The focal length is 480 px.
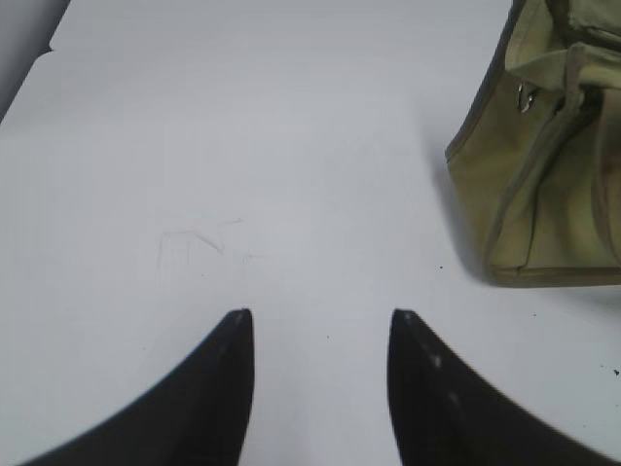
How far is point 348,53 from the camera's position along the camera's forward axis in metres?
0.63

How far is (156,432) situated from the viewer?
0.07 metres

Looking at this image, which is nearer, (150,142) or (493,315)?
(493,315)

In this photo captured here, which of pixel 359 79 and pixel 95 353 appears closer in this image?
pixel 95 353

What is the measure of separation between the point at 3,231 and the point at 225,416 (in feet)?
1.38

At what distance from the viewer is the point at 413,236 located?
0.42m

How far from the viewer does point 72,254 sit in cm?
40.9

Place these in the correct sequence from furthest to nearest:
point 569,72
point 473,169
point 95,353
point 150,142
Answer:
point 150,142 > point 473,169 > point 95,353 > point 569,72

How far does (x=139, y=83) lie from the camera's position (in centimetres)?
58.0

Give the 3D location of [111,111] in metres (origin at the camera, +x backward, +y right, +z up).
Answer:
(-0.542, -0.225, 0.138)

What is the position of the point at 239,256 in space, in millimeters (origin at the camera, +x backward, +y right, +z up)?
(-409, -60, -20)

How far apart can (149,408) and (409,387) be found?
5.1cm

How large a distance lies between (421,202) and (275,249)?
148mm

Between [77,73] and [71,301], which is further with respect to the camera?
[77,73]

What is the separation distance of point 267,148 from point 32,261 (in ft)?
0.78

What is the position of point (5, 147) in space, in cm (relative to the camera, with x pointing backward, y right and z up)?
(-49.7, -31.5, 8.9)

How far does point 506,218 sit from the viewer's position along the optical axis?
0.35 meters

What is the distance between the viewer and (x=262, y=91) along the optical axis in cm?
57.2

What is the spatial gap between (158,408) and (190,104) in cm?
52.1

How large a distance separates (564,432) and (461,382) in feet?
0.95

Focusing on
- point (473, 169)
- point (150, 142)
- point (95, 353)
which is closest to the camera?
point (95, 353)

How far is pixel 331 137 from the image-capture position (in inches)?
20.33

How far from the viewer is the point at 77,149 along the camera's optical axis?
49.8 cm
